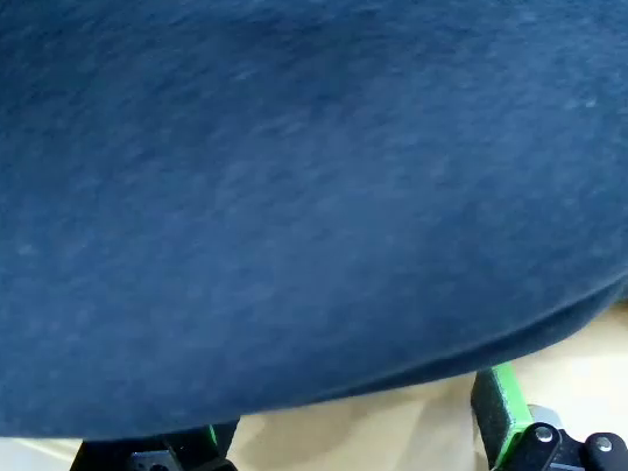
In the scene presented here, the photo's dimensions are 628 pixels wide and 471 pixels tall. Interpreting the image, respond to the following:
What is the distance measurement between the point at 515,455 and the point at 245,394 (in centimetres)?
6.5

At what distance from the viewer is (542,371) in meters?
0.151

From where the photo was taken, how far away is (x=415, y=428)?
0.143 metres

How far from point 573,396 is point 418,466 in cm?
7.1

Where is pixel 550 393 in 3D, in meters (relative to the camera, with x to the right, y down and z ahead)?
(0.095, 0.063, 0.144)

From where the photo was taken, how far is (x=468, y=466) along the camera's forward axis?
132 mm

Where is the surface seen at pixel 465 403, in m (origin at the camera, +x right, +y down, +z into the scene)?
(0.058, 0.065, 0.147)

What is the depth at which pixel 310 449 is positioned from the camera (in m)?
0.142

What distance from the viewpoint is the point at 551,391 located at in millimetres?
145

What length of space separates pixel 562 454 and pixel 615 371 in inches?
3.62

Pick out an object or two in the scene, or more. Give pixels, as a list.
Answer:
- dark sleeve [308, 177]

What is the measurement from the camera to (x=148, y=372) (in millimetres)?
69

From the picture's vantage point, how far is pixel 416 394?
15.1 centimetres

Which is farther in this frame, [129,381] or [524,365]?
[524,365]

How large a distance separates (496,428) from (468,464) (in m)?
0.044

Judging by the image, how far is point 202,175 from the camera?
0.219 feet
